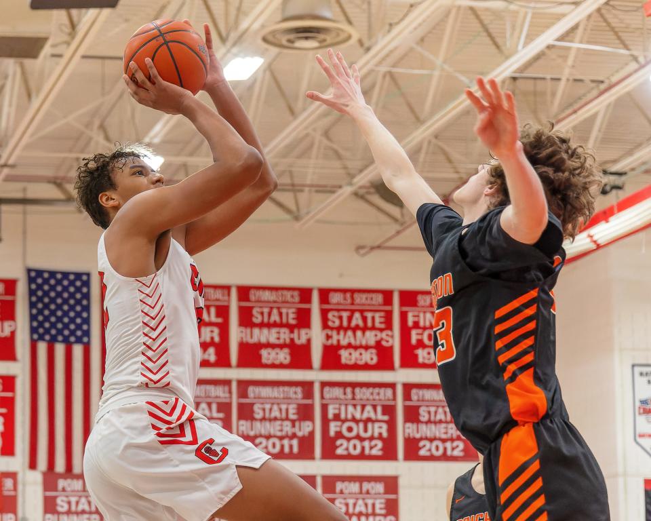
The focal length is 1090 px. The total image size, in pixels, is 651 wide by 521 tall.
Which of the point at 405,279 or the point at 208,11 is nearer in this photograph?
the point at 208,11

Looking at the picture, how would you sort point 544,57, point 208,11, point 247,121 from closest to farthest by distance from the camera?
point 247,121 < point 208,11 < point 544,57

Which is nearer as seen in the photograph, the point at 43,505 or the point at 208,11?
the point at 208,11

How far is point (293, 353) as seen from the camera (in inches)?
658

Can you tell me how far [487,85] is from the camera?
2752 mm

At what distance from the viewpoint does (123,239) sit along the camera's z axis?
3723mm

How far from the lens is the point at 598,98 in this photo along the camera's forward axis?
12.0 m

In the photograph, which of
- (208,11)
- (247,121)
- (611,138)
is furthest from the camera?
(611,138)

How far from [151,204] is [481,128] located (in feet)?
4.29

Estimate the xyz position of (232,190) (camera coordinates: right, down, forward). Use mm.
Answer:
(-310, -234, 3613)

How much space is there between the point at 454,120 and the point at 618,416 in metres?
4.70

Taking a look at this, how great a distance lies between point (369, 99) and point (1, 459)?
723 cm

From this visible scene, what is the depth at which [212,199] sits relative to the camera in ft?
11.8

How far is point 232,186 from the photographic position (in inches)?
142

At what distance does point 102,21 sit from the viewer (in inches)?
390

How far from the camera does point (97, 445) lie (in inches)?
142

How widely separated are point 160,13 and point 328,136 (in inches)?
195

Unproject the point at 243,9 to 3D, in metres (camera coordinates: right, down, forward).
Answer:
(-0.91, -2.79, 12.09)

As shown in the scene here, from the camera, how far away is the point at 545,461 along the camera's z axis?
9.87 feet

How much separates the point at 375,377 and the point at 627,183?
5.05 meters

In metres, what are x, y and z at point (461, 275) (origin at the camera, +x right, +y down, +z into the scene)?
(0.40, 0.04, 3.20)

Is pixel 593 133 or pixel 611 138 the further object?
pixel 611 138

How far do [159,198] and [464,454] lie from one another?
13811 millimetres
